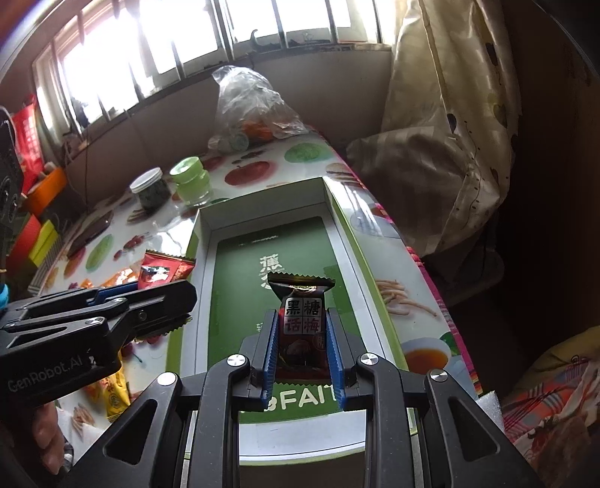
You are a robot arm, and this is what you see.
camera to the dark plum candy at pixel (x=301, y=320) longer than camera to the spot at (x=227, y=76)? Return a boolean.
false

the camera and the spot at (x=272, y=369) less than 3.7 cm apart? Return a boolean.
false

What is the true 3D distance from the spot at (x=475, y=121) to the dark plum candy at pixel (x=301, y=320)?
It's about 52.2 cm.

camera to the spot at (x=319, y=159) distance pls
Approximately 35.5 cm.

